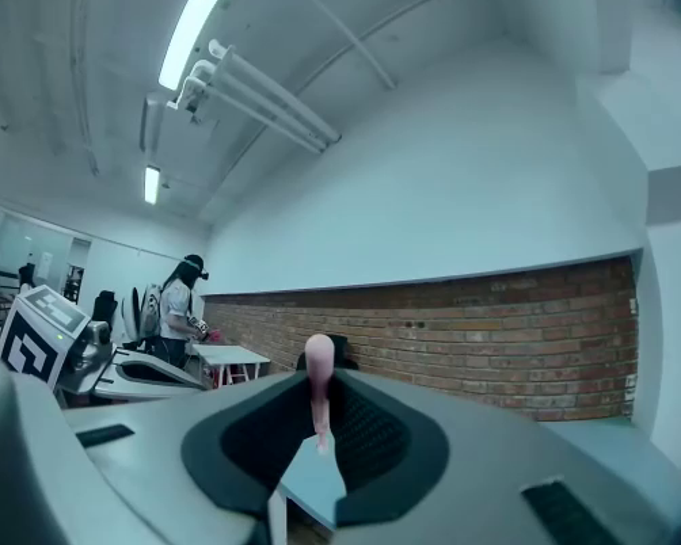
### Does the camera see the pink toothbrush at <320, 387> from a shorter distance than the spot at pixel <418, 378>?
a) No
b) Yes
b

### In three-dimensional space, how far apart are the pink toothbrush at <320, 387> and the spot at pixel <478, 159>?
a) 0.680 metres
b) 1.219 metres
b

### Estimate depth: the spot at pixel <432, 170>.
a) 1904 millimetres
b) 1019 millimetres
b

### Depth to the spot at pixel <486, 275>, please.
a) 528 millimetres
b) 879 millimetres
b

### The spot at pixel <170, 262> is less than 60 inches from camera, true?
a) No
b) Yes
a

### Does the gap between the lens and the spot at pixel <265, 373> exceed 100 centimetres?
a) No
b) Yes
b

